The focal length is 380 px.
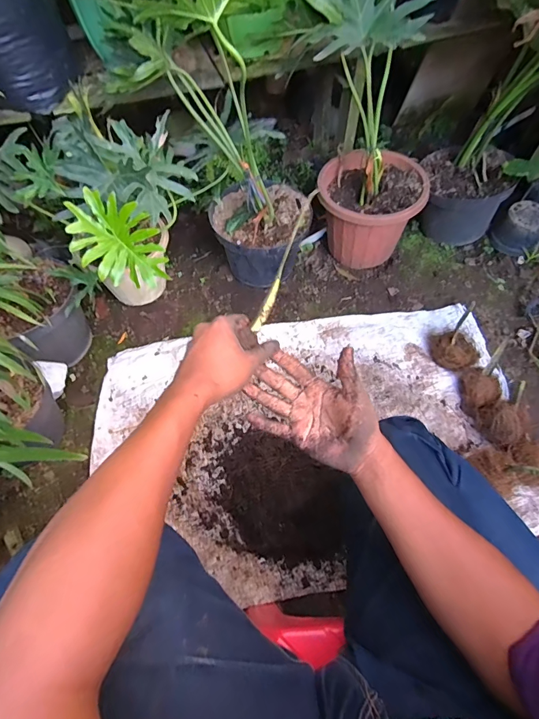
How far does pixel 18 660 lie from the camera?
0.207 meters

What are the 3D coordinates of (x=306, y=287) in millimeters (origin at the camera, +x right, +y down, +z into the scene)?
(111, -219, 1141)

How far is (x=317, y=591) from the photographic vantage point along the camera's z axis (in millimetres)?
689

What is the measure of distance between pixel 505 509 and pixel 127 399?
2.656 feet

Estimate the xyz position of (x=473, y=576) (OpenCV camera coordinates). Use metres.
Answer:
(0.204, 0.217, 0.378)

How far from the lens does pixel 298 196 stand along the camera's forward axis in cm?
105.0

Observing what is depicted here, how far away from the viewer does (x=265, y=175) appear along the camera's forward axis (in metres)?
1.356

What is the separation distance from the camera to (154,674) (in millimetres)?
280

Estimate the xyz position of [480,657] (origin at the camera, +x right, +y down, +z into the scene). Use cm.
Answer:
(20.1, 28.4, 36.0)

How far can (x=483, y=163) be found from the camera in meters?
1.104

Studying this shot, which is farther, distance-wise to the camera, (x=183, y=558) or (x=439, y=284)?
(x=439, y=284)

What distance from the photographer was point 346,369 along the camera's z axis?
42.5 centimetres

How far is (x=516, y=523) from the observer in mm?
569

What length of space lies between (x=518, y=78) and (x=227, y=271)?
2.896 ft

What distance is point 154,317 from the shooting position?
107.8 cm

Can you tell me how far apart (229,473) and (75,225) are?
0.562m

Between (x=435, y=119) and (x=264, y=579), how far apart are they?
1793 millimetres

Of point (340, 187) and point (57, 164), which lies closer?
point (57, 164)

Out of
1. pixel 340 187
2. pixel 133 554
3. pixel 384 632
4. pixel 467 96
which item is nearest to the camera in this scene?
pixel 133 554

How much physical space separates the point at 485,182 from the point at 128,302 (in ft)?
3.546

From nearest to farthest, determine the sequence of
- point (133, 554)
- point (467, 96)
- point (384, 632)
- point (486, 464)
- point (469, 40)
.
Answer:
point (133, 554)
point (384, 632)
point (486, 464)
point (469, 40)
point (467, 96)

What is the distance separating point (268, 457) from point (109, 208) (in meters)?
0.559

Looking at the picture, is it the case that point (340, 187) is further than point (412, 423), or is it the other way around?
point (340, 187)
